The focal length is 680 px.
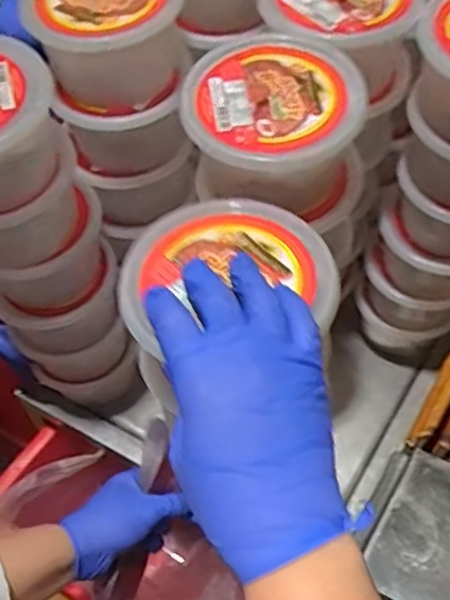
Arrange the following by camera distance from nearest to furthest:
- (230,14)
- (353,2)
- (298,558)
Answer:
1. (298,558)
2. (353,2)
3. (230,14)

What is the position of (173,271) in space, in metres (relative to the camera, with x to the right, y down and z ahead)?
(-0.029, -0.015, 0.390)

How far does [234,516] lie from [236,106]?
0.927 ft

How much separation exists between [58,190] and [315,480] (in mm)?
321

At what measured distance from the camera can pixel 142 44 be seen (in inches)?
21.11

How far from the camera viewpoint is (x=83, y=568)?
54.9cm

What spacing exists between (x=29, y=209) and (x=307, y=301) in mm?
241

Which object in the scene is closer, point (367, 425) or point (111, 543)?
point (111, 543)

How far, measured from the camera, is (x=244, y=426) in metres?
0.298

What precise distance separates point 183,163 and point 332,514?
389mm

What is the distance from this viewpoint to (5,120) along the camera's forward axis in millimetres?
466

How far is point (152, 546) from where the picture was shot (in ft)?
2.018

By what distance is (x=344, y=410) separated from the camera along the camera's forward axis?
0.745 meters

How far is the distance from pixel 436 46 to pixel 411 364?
0.373m

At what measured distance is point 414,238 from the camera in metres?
0.635

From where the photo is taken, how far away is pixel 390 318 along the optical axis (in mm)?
729

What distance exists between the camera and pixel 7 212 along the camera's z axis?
51.1 centimetres

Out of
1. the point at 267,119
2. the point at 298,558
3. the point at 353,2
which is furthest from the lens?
the point at 353,2

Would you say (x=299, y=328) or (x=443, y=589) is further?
(x=443, y=589)

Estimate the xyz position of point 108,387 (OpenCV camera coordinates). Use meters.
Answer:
(-0.125, 0.094, 0.729)

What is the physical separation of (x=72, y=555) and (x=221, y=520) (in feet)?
0.958

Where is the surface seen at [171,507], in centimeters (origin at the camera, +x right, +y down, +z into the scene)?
(-4.8, 18.3, 58.3)
